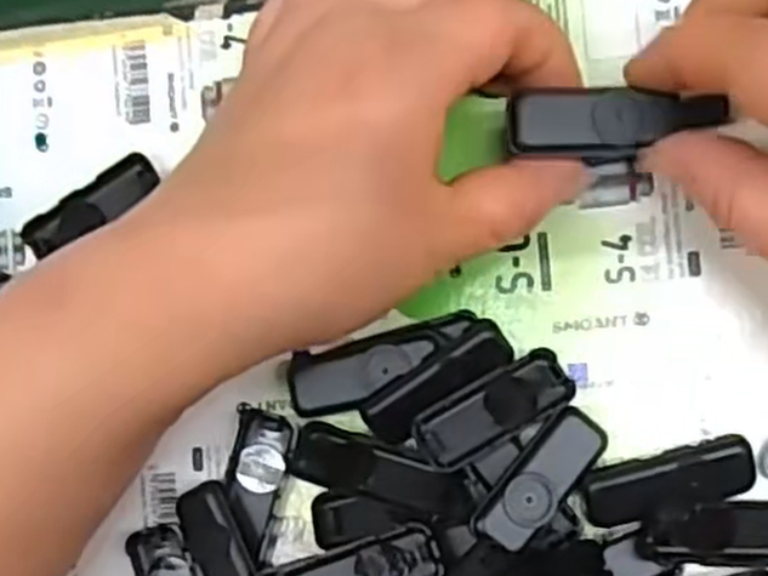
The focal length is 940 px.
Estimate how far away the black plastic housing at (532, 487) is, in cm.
25.9
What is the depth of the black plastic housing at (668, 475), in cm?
25.7
